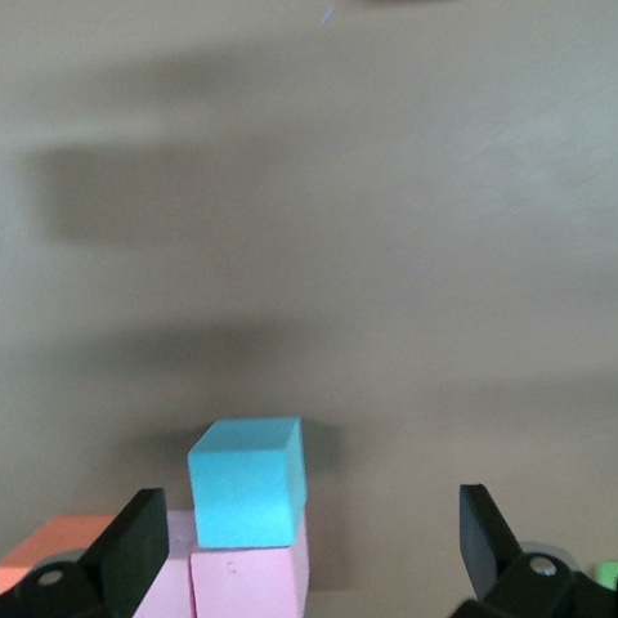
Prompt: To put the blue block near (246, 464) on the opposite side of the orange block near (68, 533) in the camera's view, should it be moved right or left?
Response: Left

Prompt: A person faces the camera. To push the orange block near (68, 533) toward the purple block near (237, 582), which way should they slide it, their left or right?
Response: Left

